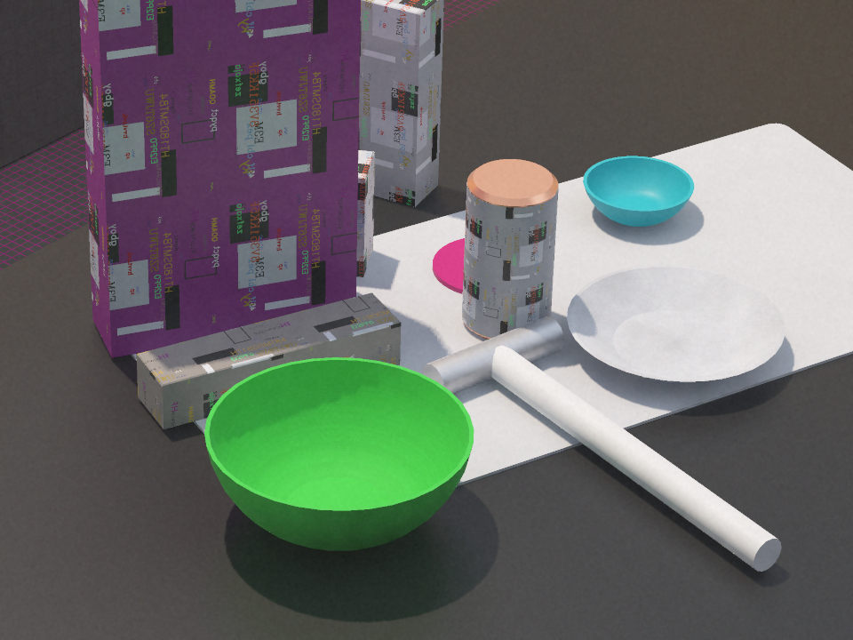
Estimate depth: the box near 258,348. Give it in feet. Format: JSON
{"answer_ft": 6.6}
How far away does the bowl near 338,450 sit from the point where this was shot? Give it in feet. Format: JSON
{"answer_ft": 6.4}
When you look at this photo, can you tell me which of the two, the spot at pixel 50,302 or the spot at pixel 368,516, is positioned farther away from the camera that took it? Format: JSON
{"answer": "spot at pixel 50,302"}
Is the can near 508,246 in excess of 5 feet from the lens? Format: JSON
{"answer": true}
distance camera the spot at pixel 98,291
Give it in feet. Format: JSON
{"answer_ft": 6.8}
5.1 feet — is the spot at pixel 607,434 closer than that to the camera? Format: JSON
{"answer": false}
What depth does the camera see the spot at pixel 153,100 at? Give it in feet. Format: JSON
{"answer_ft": 6.4}
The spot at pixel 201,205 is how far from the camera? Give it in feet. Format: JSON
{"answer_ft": 6.6}
